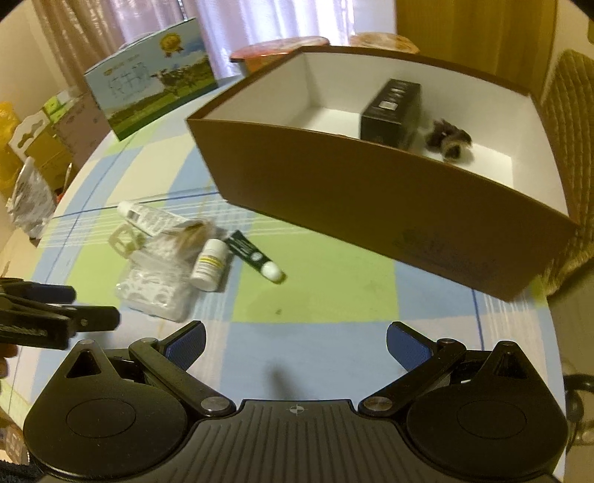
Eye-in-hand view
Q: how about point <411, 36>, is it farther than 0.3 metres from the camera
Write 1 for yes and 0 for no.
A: 1
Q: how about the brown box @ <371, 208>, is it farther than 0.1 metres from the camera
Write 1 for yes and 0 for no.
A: 1
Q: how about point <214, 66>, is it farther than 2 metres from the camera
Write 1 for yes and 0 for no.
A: 0
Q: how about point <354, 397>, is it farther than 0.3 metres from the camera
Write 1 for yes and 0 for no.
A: 0
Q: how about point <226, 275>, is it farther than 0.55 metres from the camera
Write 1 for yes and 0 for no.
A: 0
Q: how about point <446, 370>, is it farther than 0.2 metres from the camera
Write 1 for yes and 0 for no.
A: 0
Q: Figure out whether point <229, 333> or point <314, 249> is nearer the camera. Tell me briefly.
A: Point <229, 333> is closer.
